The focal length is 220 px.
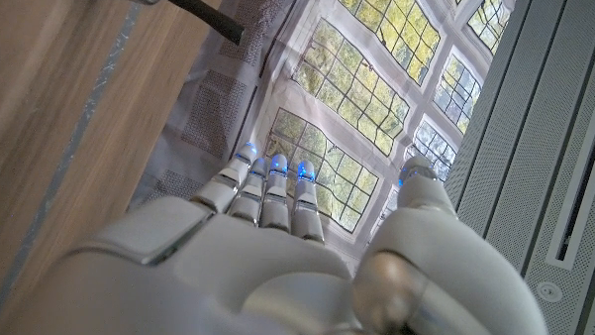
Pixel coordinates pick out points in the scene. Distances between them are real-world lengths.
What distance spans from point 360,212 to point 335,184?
0.124m

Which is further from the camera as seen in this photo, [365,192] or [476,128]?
[476,128]

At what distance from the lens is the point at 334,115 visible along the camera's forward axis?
1.788 feet

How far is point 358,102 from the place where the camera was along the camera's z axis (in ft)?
1.889

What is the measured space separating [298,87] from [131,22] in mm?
316

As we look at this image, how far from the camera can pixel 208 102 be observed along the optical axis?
1.644ft

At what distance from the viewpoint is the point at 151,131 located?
0.434 meters

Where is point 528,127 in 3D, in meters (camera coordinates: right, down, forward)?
(1.271, -0.202, 1.219)

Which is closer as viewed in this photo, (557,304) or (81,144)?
(81,144)

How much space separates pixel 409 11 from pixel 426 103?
239mm

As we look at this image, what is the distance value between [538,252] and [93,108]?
160.0cm

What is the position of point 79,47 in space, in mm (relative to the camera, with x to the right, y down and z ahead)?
(-196, -100, 203)

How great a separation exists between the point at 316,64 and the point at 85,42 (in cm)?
40.8

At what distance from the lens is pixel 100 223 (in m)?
0.377

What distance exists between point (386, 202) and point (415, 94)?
306 mm

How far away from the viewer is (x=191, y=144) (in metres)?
0.511

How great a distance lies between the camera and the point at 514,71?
1.360 meters

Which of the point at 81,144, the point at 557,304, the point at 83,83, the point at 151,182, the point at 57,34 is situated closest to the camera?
the point at 57,34

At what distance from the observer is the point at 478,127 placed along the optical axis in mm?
1405

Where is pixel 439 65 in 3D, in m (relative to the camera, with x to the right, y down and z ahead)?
(0.432, -0.285, 0.683)

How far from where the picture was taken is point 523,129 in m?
1.236

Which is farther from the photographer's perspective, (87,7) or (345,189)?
(345,189)

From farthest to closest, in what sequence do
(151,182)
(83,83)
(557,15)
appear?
(557,15), (151,182), (83,83)
